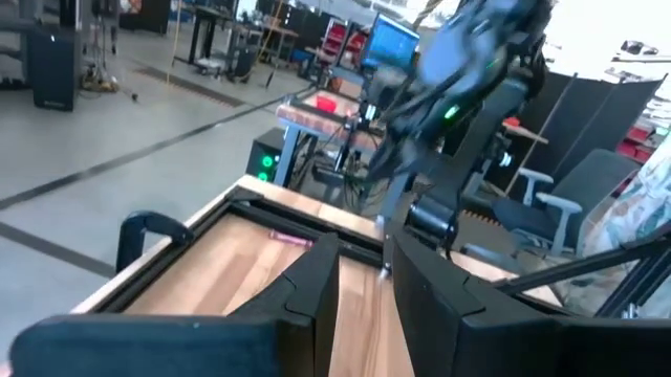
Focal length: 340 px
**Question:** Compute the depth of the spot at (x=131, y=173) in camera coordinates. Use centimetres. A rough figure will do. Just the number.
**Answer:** 233

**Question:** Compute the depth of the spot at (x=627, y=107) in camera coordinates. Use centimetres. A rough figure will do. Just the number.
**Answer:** 299

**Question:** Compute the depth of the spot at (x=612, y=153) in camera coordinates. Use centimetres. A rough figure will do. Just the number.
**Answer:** 214

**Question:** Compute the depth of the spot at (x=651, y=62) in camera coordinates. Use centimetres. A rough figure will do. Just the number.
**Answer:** 438

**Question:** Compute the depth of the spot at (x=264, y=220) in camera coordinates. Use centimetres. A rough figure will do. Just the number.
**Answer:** 64

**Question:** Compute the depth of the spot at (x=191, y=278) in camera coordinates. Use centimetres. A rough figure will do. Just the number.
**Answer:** 47

